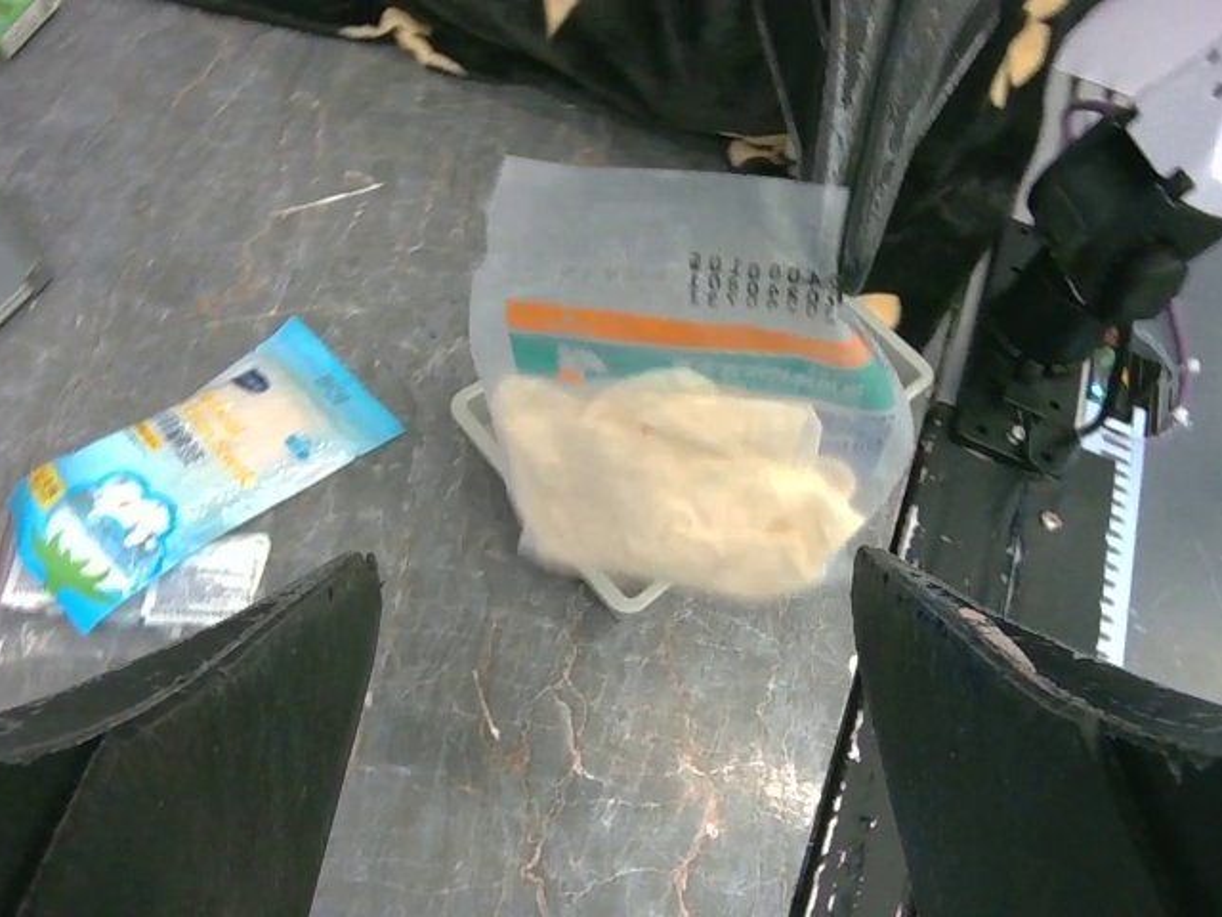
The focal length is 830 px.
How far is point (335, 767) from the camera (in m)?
0.123
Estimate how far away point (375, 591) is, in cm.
14.4
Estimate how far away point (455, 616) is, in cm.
39.9
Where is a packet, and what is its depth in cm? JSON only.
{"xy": [146, 495], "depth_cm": 38.0}
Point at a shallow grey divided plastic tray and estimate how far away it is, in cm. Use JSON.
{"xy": [623, 600], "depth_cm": 37.8}
